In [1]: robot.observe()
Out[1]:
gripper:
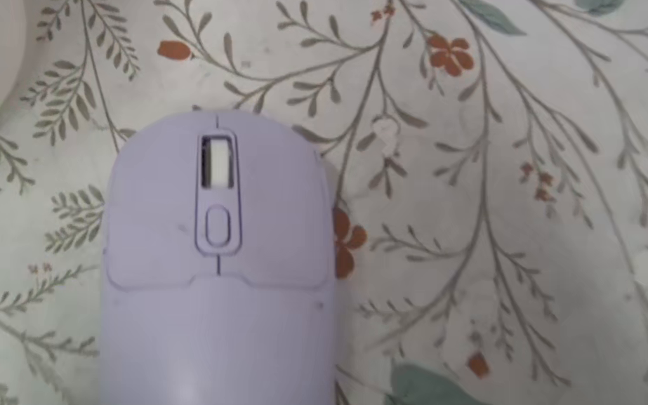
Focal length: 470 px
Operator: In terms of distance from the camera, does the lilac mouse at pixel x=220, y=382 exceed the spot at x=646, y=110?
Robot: No
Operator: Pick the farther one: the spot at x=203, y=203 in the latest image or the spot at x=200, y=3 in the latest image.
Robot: The spot at x=200, y=3 in the latest image
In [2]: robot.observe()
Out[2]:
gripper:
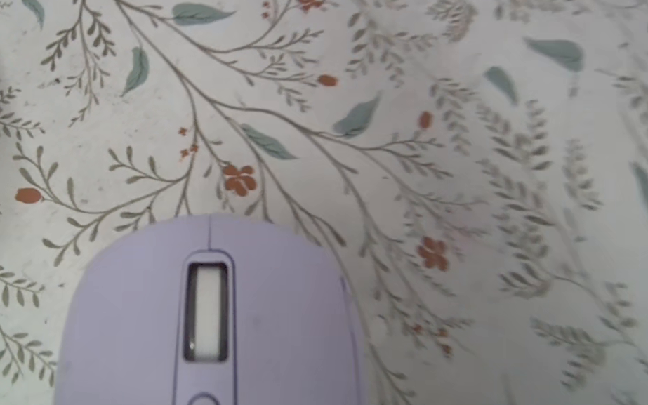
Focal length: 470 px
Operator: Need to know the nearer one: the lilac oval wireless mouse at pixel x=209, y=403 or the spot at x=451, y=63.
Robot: The lilac oval wireless mouse at pixel x=209, y=403
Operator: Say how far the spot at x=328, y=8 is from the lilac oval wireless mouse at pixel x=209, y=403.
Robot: 0.231m
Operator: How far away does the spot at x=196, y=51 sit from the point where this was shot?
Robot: 0.234m
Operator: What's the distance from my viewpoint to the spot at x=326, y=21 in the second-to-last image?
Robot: 0.174m
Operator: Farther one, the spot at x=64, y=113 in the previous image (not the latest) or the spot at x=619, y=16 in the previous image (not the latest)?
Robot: The spot at x=619, y=16 in the previous image (not the latest)
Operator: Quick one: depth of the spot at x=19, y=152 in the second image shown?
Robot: 0.189m
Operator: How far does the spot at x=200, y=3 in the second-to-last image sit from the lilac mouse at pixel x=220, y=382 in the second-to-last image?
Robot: 0.124m
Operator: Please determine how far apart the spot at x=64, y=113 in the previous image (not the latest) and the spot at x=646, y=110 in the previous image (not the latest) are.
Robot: 0.195m
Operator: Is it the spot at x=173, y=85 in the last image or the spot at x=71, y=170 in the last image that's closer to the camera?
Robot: The spot at x=71, y=170 in the last image
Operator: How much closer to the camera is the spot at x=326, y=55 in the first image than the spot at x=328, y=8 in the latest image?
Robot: 0.096m
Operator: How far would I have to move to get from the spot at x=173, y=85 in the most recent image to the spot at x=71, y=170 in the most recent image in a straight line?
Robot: 0.063m
